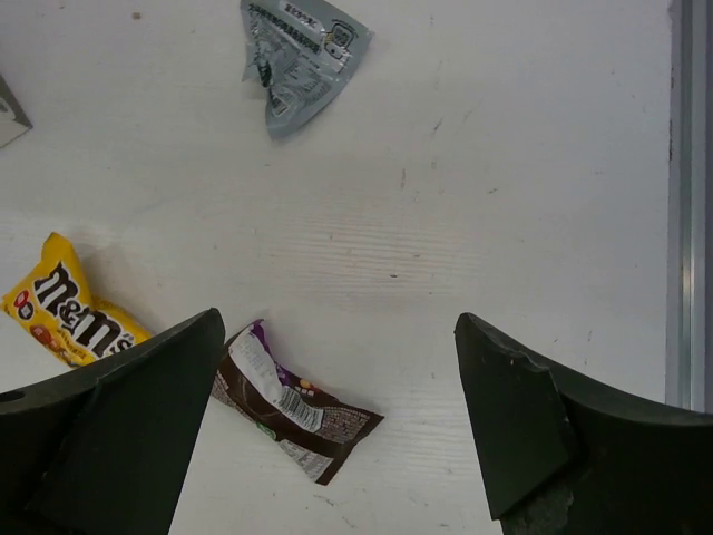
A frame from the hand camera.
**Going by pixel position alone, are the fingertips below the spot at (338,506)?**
No

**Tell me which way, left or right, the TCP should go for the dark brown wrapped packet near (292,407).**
Left

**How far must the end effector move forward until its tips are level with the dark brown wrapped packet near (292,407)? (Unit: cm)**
2.2 centimetres

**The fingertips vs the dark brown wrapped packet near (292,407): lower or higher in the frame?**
Higher

